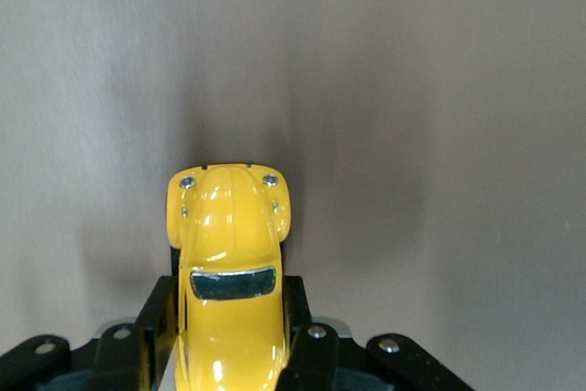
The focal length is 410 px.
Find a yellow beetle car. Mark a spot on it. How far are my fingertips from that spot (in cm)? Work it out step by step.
Where the fingertips would meet: at (229, 297), depth ≈ 16.4 cm
Yellow beetle car: at (227, 210), depth ≈ 14.4 cm
Ahead = object depth − fingertip depth = 14.4 − 16.4 = -2.0 cm
Right of the fingertips ≈ 0.0 cm
Down from the fingertips ≈ -3.9 cm
Distance = √(ahead² + right² + down²) = √((-2.0)² + 0.0² + (-3.9)²) = 4.4 cm
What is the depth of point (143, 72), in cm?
15.6
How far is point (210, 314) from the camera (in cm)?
13.8
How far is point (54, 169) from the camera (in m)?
0.156
